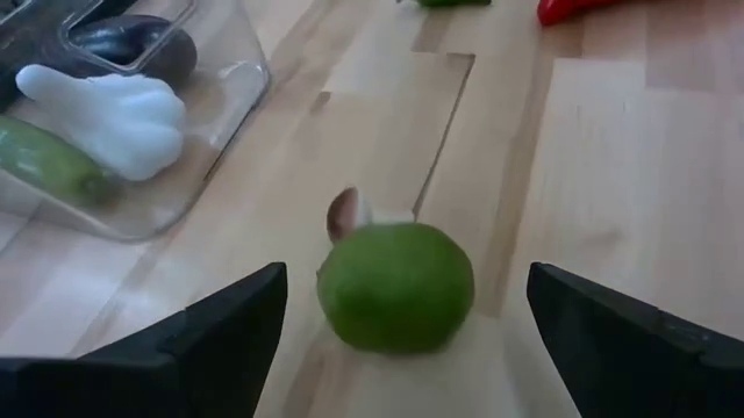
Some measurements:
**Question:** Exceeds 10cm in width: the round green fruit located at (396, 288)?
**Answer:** no

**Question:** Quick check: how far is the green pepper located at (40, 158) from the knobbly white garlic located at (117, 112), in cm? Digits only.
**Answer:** 4.7

